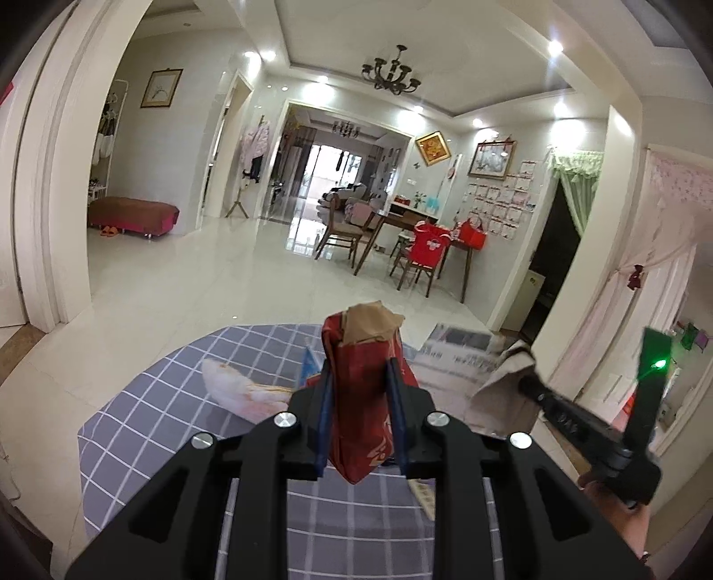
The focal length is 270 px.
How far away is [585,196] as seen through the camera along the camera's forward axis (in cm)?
156.0

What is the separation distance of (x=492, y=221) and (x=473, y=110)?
162.2cm

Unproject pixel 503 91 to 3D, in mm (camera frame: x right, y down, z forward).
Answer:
(1567, -2255, 2044)

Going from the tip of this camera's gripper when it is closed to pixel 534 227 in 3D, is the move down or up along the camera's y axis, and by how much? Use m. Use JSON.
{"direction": "up", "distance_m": 0.721}

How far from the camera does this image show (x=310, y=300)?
6.836ft

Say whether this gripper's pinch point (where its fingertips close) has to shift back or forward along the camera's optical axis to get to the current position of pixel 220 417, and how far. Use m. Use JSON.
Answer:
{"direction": "forward", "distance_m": 0.100}

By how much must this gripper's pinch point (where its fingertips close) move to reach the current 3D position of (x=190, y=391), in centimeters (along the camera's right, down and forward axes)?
(-18.2, 6.5, 11.1)

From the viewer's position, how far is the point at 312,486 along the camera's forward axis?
0.662ft

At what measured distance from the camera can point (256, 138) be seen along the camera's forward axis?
10.541ft

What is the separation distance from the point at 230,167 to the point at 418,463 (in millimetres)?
3988

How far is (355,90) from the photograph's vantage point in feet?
10.811

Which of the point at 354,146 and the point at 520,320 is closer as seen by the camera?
the point at 520,320

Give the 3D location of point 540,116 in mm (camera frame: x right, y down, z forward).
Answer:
(1950, -1962, 1984)

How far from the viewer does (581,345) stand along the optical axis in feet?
3.979

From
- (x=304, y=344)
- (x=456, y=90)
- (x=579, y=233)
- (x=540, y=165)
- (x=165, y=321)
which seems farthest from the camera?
(x=456, y=90)

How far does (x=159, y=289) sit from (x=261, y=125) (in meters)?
2.919

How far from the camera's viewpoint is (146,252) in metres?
1.901

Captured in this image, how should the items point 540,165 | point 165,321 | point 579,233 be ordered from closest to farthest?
point 165,321, point 579,233, point 540,165

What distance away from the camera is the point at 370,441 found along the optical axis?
0.379ft

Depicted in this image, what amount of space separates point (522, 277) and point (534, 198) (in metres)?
0.818

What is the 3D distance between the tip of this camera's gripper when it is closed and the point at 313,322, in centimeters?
170.5

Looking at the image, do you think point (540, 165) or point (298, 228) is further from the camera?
point (298, 228)

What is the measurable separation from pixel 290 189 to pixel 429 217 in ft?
8.016

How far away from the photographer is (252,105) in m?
2.968

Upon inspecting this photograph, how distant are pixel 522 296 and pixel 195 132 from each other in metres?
3.791

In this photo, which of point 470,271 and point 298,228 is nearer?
point 470,271

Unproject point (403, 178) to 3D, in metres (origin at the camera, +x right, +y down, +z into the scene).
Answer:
(0.690, -1.906, 4.040)
